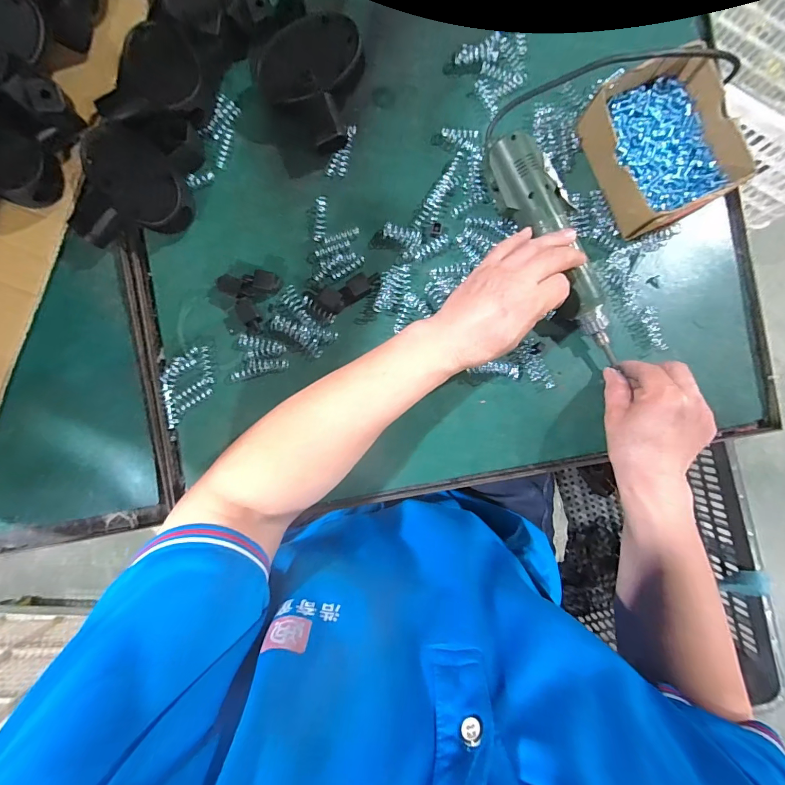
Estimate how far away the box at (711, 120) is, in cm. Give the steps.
Endpoints: (632, 68), (698, 210)
Actual size ≈ 15.5 cm
Apparent size = √((698 − 632)² + (210 − 68)²) = 157 px
Focal length ≈ 380 px
Depth = focal length × actual size / apparent size = 380 × 15.5 / 157 = 37.5 cm
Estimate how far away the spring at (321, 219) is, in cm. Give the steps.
Endpoints: (320, 195), (319, 242)
Actual size ≈ 4.9 cm
Apparent size = √((320 − 319)² + (242 − 195)²) = 47 px
Depth = focal length × actual size / apparent size = 380 × 4.9 / 47 = 39.6 cm
